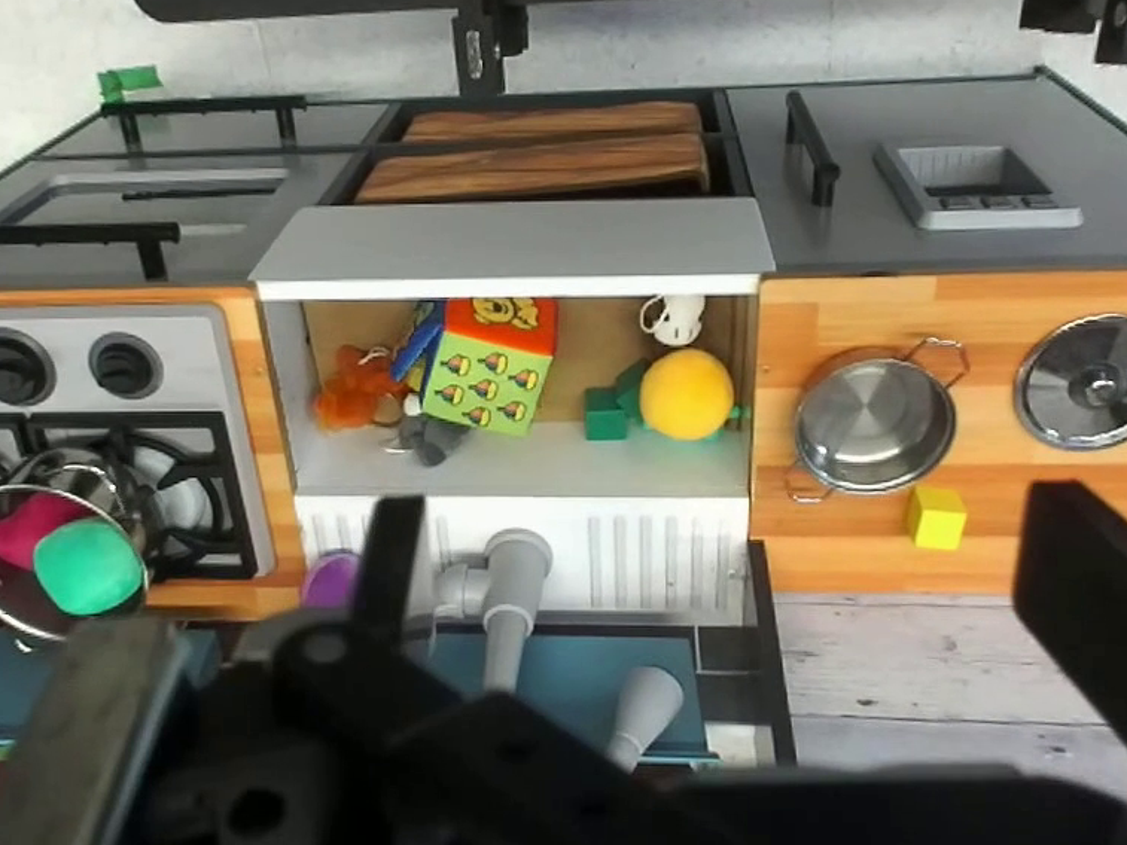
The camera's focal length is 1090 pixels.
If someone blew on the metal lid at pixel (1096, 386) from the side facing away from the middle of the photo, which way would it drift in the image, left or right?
left
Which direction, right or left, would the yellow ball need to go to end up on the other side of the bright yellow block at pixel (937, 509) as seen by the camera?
right
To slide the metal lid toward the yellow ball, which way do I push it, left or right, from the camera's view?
left
